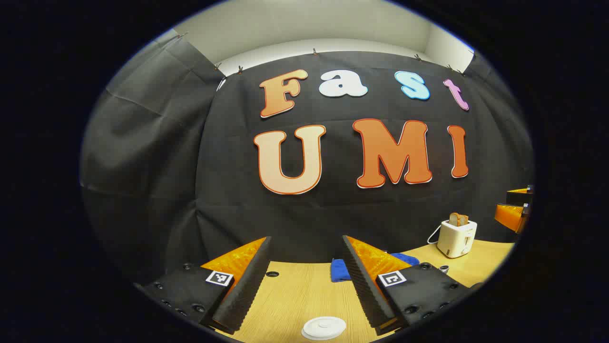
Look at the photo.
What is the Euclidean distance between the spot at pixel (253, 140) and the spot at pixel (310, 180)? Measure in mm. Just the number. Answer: 343
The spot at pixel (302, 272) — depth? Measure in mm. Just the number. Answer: 514
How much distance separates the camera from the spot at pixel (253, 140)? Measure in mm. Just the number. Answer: 669
